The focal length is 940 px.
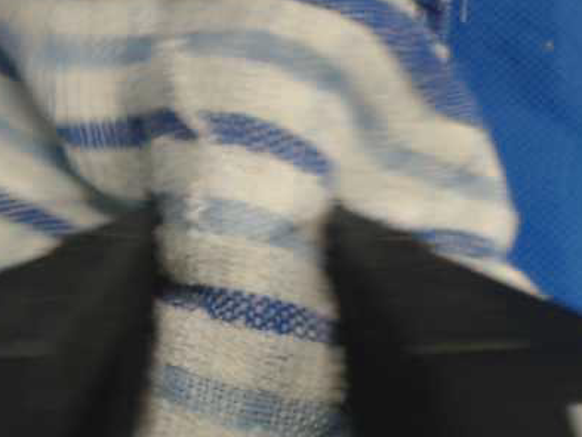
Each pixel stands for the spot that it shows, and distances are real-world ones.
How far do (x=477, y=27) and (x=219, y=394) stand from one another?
0.11 meters

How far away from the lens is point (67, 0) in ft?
0.51

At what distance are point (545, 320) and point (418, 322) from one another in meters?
0.01

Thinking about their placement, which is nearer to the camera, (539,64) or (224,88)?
(224,88)

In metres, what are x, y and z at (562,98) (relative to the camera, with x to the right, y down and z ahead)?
(0.058, -0.026, 0.204)

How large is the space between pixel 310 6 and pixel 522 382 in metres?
0.08

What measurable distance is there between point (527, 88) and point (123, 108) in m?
0.09

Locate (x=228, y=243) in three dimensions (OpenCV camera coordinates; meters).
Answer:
(-0.009, 0.004, 0.136)

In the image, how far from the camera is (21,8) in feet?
0.52

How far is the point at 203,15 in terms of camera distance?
15.1cm

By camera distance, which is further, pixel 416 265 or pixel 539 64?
pixel 539 64

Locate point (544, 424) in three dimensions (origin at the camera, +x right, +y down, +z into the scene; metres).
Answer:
(0.025, 0.020, 0.096)

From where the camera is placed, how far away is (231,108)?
5.62 inches

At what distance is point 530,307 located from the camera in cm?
11.0

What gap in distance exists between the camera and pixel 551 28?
0.20 metres

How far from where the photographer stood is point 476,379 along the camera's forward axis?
106mm

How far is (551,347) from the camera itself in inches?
3.90

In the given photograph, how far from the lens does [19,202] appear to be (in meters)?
0.16

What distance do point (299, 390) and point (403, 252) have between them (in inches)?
0.98

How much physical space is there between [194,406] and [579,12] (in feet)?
0.40
